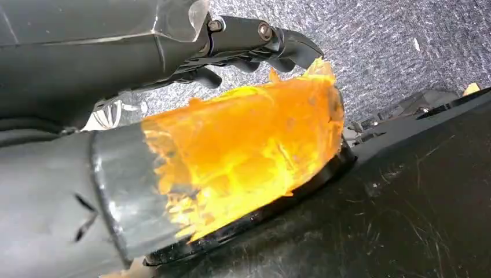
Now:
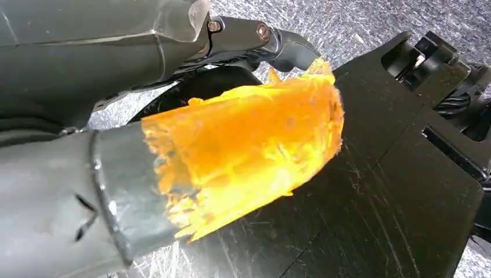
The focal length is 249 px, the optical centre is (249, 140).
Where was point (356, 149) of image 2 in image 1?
[447, 252]
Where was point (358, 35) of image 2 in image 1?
[416, 40]
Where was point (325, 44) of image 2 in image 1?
[376, 39]
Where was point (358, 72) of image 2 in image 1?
[464, 137]
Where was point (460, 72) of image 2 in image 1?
out of view
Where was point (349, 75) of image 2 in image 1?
[454, 139]
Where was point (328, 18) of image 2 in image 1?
[389, 11]
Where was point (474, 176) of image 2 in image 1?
out of view
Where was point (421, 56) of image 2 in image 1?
out of view
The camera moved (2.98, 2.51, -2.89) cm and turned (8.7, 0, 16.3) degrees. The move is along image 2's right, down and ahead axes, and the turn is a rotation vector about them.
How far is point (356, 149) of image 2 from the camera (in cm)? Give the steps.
In image 1: (447, 252)
Lens distortion: small
Without the rotation = (447, 252) rotated by (-8.7, 0, -16.3) degrees = (491, 234)
Shift in x = 491 − 356 = 135 px
Pixels from centre = 491 − 249 = 242 px
Depth = (focal length × move right − pixels from centre × move ahead) / shift = (249 × 2.98 − 242 × (-2.89)) / 135 = (742.02 − (-699.38)) / 135 = 1441.4 / 135 = 10.7 cm
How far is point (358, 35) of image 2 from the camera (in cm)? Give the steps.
In image 1: (416, 40)
Lens distortion: small
Without the rotation = (416, 40) rotated by (-8.7, 0, -16.3) degrees = (379, 42)
Shift in x = 379 − 358 = 21 px
Pixels from centre = 379 − 249 = 130 px
Depth = (focal length × move right − pixels from centre × move ahead) / shift = (249 × 2.98 − 130 × (-2.89)) / 21 = (742.02 − (-375.7)) / 21 = 1117.72 / 21 = 53.2 cm
